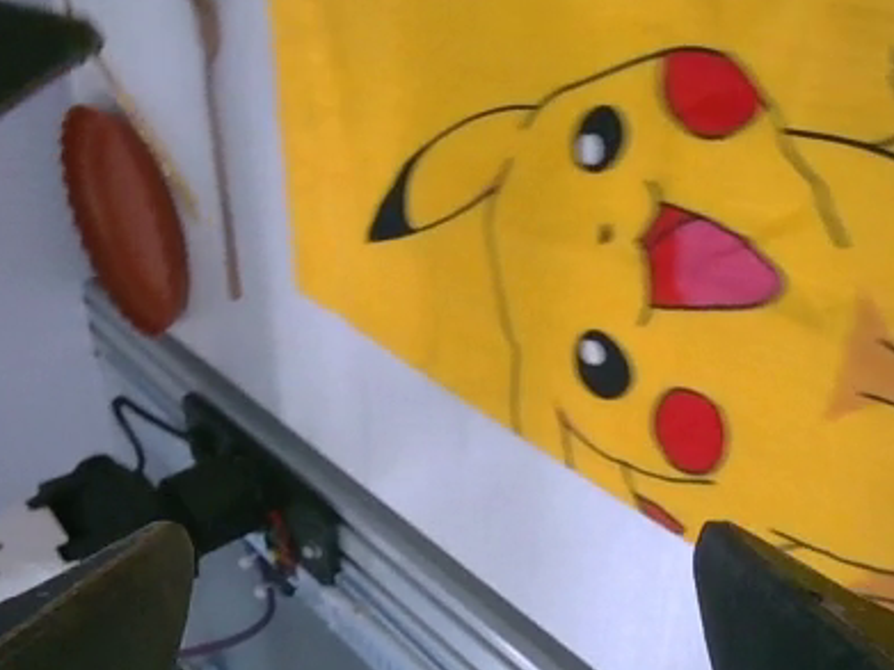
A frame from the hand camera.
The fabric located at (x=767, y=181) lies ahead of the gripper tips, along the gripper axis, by 14cm.
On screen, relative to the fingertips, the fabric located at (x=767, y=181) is higher.
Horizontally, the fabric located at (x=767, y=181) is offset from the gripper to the right.
